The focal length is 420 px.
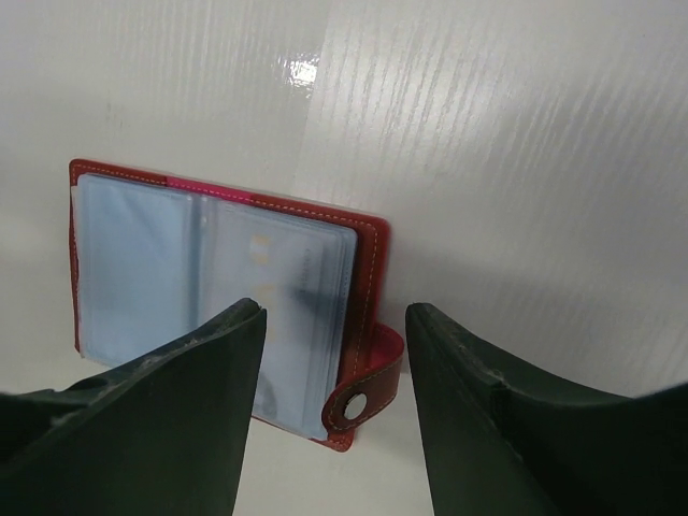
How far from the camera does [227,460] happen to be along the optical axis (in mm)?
101

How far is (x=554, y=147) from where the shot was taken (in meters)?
0.133

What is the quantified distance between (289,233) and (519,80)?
95mm

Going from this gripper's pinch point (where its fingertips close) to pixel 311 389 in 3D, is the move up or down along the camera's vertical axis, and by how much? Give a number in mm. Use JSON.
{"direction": "down", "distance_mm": 35}

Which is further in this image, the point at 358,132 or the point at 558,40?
the point at 358,132

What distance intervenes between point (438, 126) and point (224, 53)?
0.088 m

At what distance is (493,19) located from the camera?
12.9 cm

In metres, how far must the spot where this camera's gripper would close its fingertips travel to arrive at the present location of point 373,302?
0.017

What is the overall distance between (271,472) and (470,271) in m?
0.141

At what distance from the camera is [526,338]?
15.1 cm

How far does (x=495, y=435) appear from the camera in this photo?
65 mm

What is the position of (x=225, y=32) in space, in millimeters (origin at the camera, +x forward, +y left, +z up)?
(156, 49, 88)

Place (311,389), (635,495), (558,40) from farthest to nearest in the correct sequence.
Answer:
(311,389)
(558,40)
(635,495)

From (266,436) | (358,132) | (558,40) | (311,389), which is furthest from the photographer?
(266,436)

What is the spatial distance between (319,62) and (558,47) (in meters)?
0.078

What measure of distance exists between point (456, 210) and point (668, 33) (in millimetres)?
77

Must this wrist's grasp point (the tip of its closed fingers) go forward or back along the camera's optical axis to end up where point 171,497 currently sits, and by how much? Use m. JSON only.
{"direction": "back", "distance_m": 0.076}

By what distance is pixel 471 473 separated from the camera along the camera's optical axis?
7.7 centimetres

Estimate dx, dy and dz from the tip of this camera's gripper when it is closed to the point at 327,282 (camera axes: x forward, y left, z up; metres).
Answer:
(0.013, 0.007, 0.010)

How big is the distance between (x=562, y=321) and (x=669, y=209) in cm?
4.8

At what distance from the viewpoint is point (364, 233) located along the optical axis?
0.512ft

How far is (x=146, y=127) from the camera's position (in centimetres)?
17.8

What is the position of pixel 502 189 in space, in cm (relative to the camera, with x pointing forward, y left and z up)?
(14.1, -5.1, 2.4)

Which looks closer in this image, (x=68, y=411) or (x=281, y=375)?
(x=68, y=411)

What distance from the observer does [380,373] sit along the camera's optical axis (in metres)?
0.141

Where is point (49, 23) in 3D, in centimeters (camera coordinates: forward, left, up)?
(18.0, 13.6, 10.7)

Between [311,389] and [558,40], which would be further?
[311,389]
